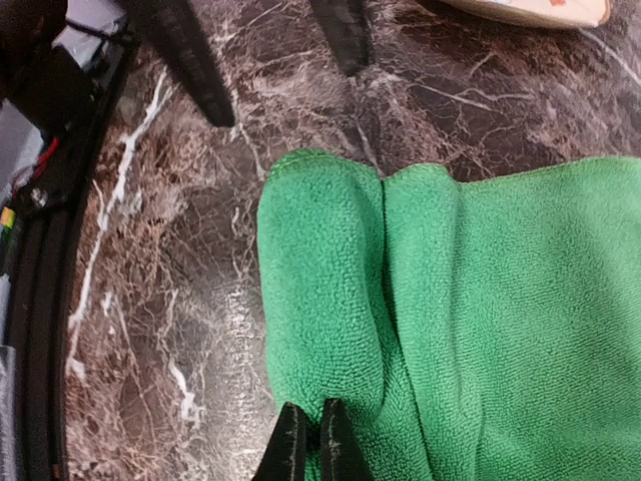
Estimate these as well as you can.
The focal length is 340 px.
**Question:** Give me the depth of pixel [503, 329].
**Answer:** around 10.5 centimeters

**Question:** What is the Euclidean distance between pixel [114, 387] and pixel [566, 138]?
**Answer:** around 26.9 centimeters

**Question:** Quick one: depth of pixel [135, 371]?
**Answer:** around 14.2 centimeters

